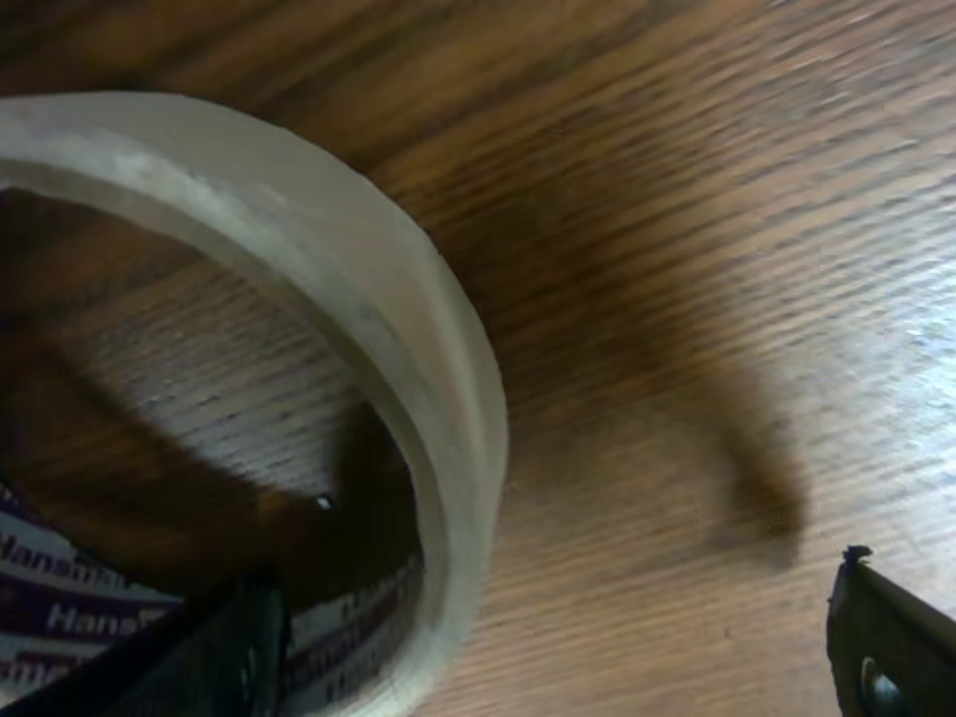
Would you say the tape roll at <156, 158> is left or right of the gripper?
=> left
in gripper frame, up/down to the tape roll at <156, 158>, in cm?
=> 6.3 cm up
